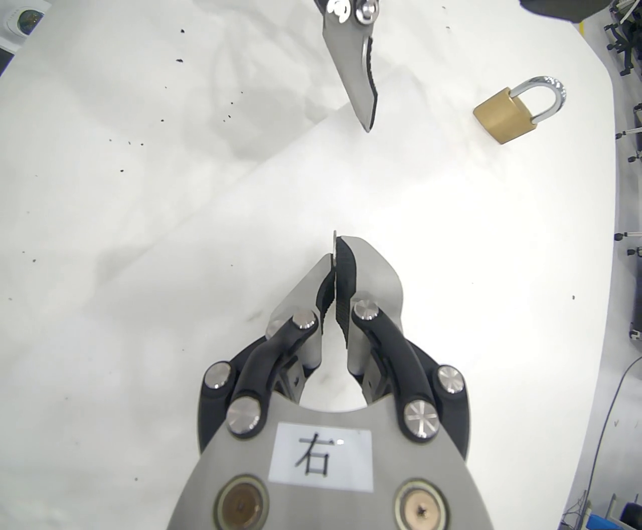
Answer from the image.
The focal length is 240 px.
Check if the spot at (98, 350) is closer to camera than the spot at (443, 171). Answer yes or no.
Yes.
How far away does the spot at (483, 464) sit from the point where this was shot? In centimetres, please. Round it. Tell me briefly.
18 cm, roughly.
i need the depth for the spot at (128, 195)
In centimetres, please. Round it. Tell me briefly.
I'd say 12 cm.
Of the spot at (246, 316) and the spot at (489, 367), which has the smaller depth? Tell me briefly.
Pretty sure it's the spot at (246, 316).
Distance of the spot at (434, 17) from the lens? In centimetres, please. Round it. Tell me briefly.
Looks like 21 cm.
